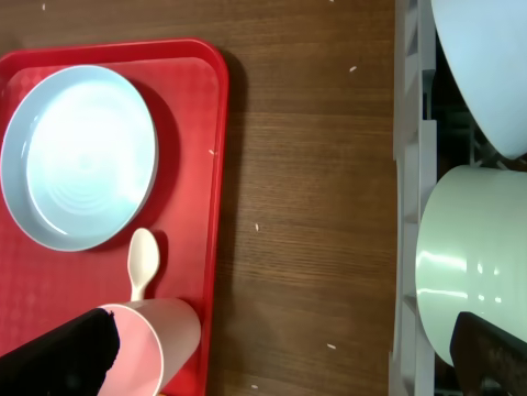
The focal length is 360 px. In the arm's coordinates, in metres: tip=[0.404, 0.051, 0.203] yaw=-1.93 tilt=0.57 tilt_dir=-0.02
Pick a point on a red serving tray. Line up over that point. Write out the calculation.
Red serving tray: at (29, 286)
Going straight down, the gripper lands at: (333, 265)
Offset right in the picture ≈ -0.319 m
Offset up in the picture ≈ -0.031 m
Picture right, in the arm's axes = (cos(yaw), sin(yaw)) = (cos(-1.93), sin(-1.93)) = (-0.352, -0.936)
Picture up, in the arm's axes = (-sin(yaw), cos(yaw)) = (0.936, -0.352)
Move = offset right * picture right + offset up * picture up = -0.319 * (-0.352, -0.936) + (-0.031) * (0.936, -0.352) = (0.083, 0.309) m
Target = tip + move = (0.404, 0.051) + (0.083, 0.309) = (0.487, 0.360) m
Distance to move = sqrt(0.083^2 + 0.309^2) = 0.320 m
Already lined up (within 0.02 m)? 0.320 >= 0.02, so no
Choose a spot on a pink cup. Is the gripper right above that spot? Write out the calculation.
Pink cup: at (158, 325)
Going straight down, the gripper lands at: (333, 265)
Offset right in the picture ≈ -0.119 m
Offset up in the picture ≈ -0.039 m
Picture right, in the arm's axes = (cos(yaw), sin(yaw)) = (cos(-1.93), sin(-1.93)) = (-0.352, -0.936)
Picture up, in the arm's axes = (-sin(yaw), cos(yaw)) = (0.936, -0.352)
Move = offset right * picture right + offset up * picture up = -0.119 * (-0.352, -0.936) + (-0.039) * (0.936, -0.352) = (0.005, 0.125) m
Target = tip + move = (0.404, 0.051) + (0.005, 0.125) = (0.409, 0.176) m
Distance to move = sqrt(0.005^2 + 0.125^2) = 0.125 m
Lined up (within 0.02 m)? 0.125 >= 0.02, so no
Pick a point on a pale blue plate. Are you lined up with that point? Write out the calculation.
Pale blue plate: at (78, 168)
Going straight down, the gripper lands at: (333, 265)
Offset right in the picture ≈ -0.262 m
Offset up in the picture ≈ 0.092 m
Picture right, in the arm's axes = (cos(yaw), sin(yaw)) = (cos(-1.93), sin(-1.93)) = (-0.352, -0.936)
Picture up, in the arm's axes = (-sin(yaw), cos(yaw)) = (0.936, -0.352)
Move = offset right * picture right + offset up * picture up = -0.262 * (-0.352, -0.936) + 0.092 * (0.936, -0.352) = (0.178, 0.213) m
Target = tip + move = (0.404, 0.051) + (0.178, 0.213) = (0.582, 0.264) m
Distance to move = sqrt(0.178^2 + 0.213^2) = 0.278 m
Lined up (within 0.02 m)? 0.278 >= 0.02, so no
